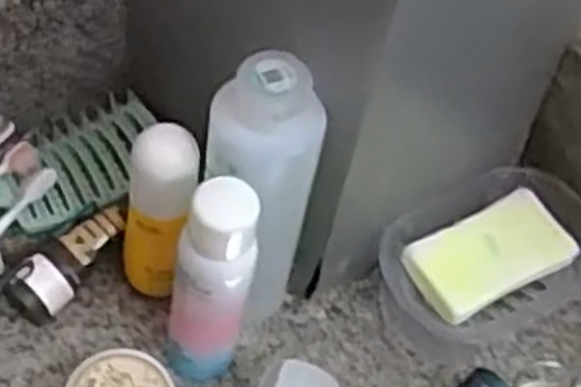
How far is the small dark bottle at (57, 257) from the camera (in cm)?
64.0
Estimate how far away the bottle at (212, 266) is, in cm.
56.9
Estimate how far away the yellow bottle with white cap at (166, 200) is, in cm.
60.5
